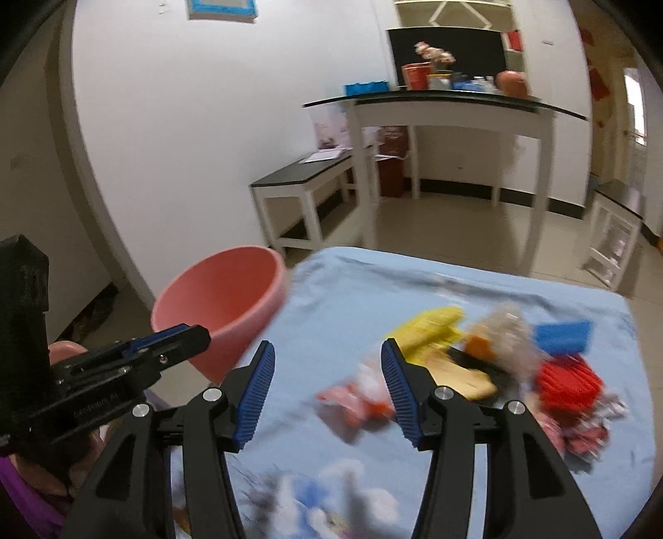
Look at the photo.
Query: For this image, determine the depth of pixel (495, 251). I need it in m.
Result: 1.107 m
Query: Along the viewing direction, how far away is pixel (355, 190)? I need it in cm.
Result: 187.6 cm
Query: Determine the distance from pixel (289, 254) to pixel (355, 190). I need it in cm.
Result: 86.9 cm
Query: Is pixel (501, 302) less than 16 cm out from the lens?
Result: no
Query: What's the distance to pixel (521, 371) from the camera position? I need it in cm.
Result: 16.8 cm
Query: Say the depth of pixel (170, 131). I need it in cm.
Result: 65.9 cm
